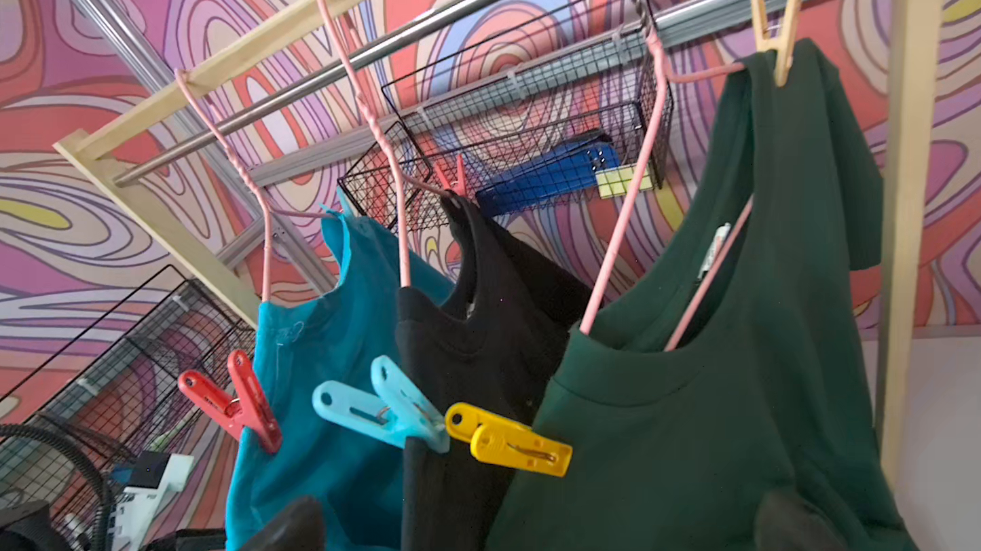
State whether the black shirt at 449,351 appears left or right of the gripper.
left
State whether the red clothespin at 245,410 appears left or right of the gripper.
left
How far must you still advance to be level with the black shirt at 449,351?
12.5 centimetres
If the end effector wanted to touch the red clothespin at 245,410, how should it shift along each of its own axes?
15.2 centimetres left, then 7.4 centimetres down, then 10.6 centimetres forward
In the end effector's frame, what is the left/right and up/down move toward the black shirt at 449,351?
5.3 centimetres left, then 5.4 centimetres down
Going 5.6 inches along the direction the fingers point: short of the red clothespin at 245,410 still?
no
